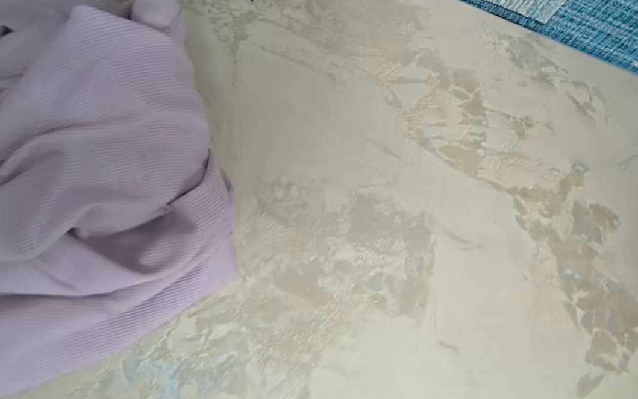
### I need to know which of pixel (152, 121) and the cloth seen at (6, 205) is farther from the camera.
Pixel (152, 121)

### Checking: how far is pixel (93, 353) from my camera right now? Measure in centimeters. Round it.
About 24 centimeters

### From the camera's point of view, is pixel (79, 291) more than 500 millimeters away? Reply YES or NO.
NO

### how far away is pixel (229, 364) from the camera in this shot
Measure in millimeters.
About 251 millimeters

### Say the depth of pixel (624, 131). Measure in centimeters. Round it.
About 41 centimeters

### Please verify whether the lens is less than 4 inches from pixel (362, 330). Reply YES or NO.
NO

